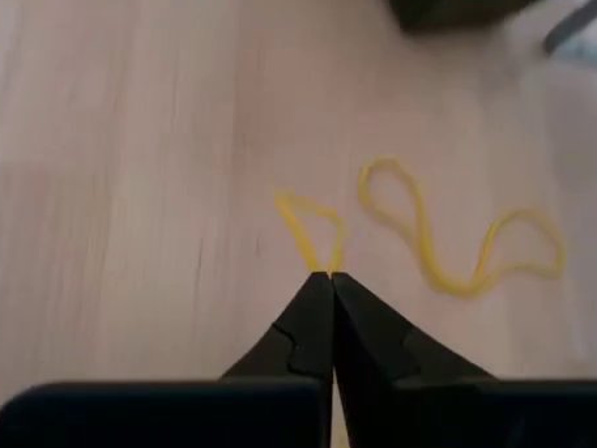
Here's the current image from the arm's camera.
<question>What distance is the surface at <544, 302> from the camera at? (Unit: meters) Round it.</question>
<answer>0.22 meters</answer>
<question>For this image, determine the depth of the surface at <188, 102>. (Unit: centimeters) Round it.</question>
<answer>19 centimeters</answer>
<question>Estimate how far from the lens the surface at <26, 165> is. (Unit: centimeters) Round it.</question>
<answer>16 centimeters</answer>
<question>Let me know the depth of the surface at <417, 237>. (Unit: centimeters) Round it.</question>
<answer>21 centimeters</answer>
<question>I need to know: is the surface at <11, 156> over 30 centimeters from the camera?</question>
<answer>no</answer>
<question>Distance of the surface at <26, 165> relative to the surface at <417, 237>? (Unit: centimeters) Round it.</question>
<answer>17 centimeters</answer>
